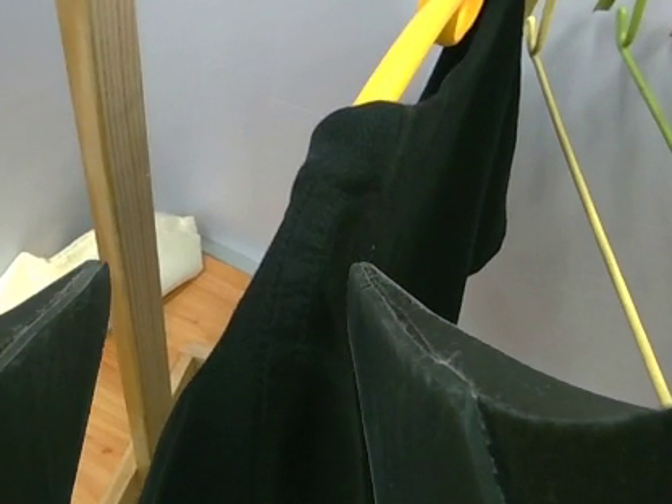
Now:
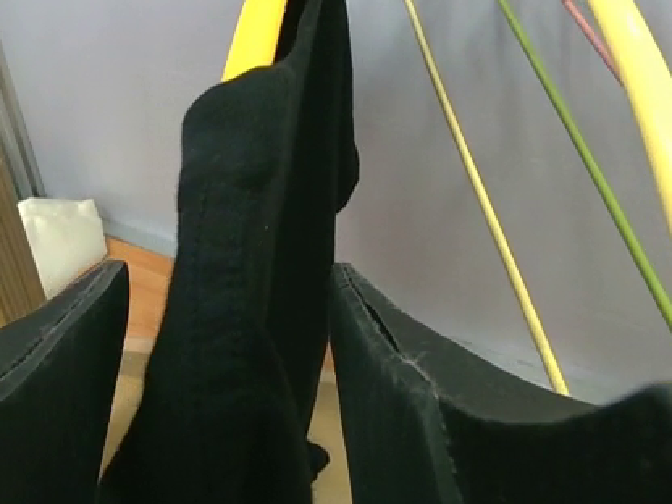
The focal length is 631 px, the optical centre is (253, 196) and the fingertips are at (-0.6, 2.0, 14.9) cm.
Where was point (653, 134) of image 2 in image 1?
out of view
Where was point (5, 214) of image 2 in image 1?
[145, 221]
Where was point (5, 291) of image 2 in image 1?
[134, 290]
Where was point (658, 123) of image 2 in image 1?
out of view
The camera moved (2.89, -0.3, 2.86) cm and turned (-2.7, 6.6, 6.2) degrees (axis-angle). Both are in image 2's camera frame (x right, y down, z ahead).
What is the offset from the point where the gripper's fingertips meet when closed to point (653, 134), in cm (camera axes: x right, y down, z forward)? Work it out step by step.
In image 1: out of view, so can't triangulate
Estimated depth ≈ 14.8 cm
Right of the camera = (x - centre x) * depth / focal length = (653 - 253) * 14.8 / 631 = 9.4 cm
Down from the camera = (y - centre y) * depth / focal length = (134 - 196) * 14.8 / 631 = -1.5 cm
Offset = (right, down, depth) - fingertips = (9.4, -1.5, 14.8) - (-0.6, 2.0, 14.9) = (10.0, -3.5, -0.1) cm
If I closed now, would that point be between the fingertips? no
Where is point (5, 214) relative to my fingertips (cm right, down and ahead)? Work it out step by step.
In image 1: (145, 221)
Lens distortion: small
Corrected for the turn = (145, 221) rotated by (2.7, -6.6, -6.2) degrees = (70, 207)
Disparity in x = 70 - 5 = 65 px
Pixels from centre = 70 - 253 = -183 px
Depth = (focal length * move right - pixels from centre * move ahead) / disparity = (631 * 2.89 - (-183) * 2.86) / 65 = (1823.59 - (-523.38)) / 65 = 2346.97 / 65 = 36.1 cm
Right of the camera = (x - centre x) * depth / focal length = (5 - 253) * 36.1 / 631 = -14.2 cm
Down from the camera = (y - centre y) * depth / focal length = (214 - 196) * 36.1 / 631 = 1.0 cm
Offset = (right, down, depth) - fingertips = (-14.2, 1.0, 36.1) - (-0.6, 2.0, 14.9) = (-13.6, -1.0, 21.2) cm
If I closed now, would that point be between the fingertips? no
